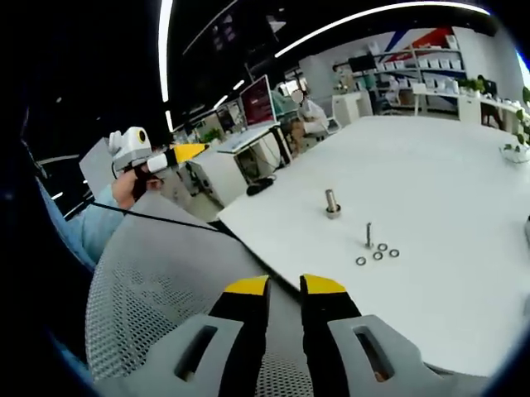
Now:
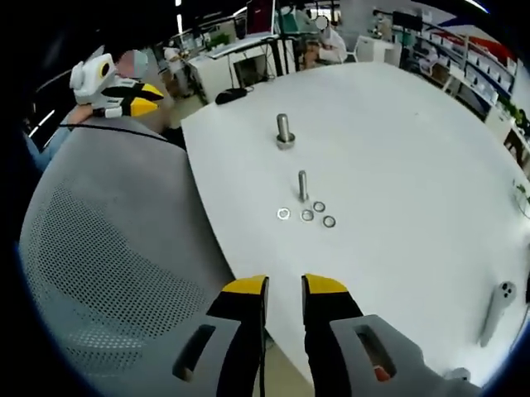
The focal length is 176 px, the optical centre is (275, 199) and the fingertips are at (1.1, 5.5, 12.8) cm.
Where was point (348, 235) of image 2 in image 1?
[412, 260]
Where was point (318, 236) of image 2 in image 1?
[389, 269]
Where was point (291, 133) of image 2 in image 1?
[337, 204]
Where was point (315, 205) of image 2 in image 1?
[379, 247]
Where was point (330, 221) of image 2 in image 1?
[395, 253]
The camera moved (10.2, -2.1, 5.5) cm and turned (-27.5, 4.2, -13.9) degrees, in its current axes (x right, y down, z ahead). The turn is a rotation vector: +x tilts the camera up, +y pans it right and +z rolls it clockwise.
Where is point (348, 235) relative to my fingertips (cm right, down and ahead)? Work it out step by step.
Same point in image 1: (412, 260)
Lens distortion: too large to triangulate
Depth ≈ 22.0 cm
Right of the camera ≈ 9.7 cm
Down from the camera ≈ 4.8 cm
From the fingertips = (right, down, depth) - fingertips = (9.7, 4.8, 22.0) - (1.1, 5.5, 12.8) = (8.6, -0.7, 9.2) cm
If I closed now, would that point be between the fingertips? no
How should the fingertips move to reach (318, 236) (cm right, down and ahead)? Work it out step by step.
Same point in image 1: (389, 269)
Lens distortion: too large to triangulate
Depth ≈ 22.8 cm
Right of the camera ≈ 5.7 cm
Down from the camera ≈ 4.9 cm
From the fingertips = (right, down, depth) - fingertips = (5.7, 4.9, 22.8) - (1.1, 5.5, 12.8) = (4.6, -0.6, 10.0) cm
If I closed now, would that point be between the fingertips? no
